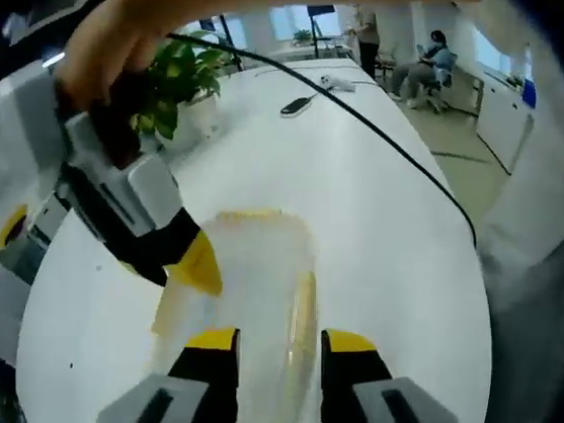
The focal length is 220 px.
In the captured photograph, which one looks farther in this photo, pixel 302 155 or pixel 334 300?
pixel 302 155

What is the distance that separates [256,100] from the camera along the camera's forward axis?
0.673m

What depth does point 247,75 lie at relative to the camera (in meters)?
1.182

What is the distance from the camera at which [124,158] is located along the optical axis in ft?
0.247

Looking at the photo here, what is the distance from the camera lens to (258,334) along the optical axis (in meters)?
0.182

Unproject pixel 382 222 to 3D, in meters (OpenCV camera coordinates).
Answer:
(0.122, 0.011, 0.240)

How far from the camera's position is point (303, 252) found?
0.771 feet

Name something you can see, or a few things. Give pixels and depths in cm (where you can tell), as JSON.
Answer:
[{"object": "black cable", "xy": [366, 121]}, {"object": "seated person", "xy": [428, 66]}, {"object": "clear plastic food container", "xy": [255, 319]}, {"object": "yellow latch", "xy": [304, 315], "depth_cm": 18.6}, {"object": "potted plant", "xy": [178, 76], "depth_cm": 36.1}]

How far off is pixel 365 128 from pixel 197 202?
1.175 feet

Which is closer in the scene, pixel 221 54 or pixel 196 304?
pixel 196 304

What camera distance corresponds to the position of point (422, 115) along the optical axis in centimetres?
199.2

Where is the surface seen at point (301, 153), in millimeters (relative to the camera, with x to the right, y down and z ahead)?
(34, -104, 372)

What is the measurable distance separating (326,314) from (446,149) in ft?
6.925

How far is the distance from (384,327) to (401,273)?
0.060 m

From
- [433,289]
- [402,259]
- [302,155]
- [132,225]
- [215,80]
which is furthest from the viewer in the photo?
[215,80]

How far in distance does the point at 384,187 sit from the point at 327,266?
0.146 m

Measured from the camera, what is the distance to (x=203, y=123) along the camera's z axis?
460mm

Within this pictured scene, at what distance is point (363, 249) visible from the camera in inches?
8.71
